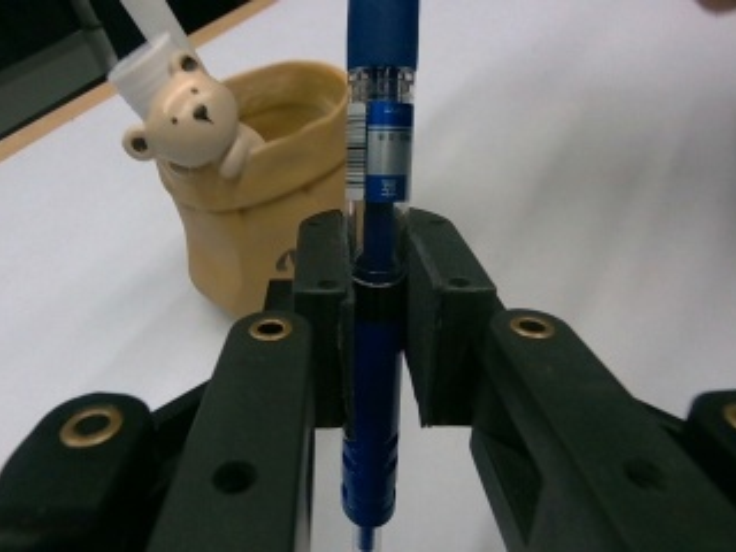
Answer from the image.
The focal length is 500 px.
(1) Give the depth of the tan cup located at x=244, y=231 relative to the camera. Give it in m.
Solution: Its depth is about 0.172 m.
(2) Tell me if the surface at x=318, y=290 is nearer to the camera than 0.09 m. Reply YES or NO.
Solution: YES.
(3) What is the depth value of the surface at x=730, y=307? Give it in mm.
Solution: Depth: 184 mm.
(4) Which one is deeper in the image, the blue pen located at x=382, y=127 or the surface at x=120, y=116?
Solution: The farther one is the surface at x=120, y=116.
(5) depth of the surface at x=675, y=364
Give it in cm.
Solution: That's 17.1 cm.
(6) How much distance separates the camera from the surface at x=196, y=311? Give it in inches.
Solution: The surface at x=196, y=311 sits about 8.7 in away.
